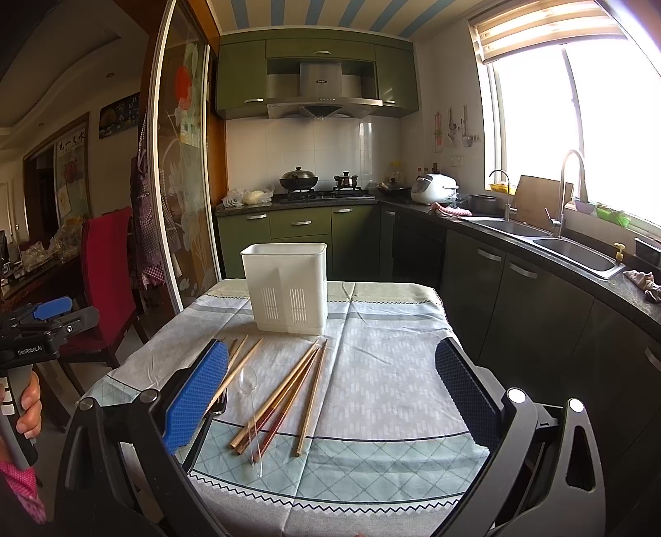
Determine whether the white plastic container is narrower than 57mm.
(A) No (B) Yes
A
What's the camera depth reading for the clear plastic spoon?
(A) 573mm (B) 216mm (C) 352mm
C
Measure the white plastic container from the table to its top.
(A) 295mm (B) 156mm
B
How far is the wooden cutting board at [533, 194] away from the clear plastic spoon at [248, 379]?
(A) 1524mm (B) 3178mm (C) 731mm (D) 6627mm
A
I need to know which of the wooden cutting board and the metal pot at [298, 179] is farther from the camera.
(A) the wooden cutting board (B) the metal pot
B
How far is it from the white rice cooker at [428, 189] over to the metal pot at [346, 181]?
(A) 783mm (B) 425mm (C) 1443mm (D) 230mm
A
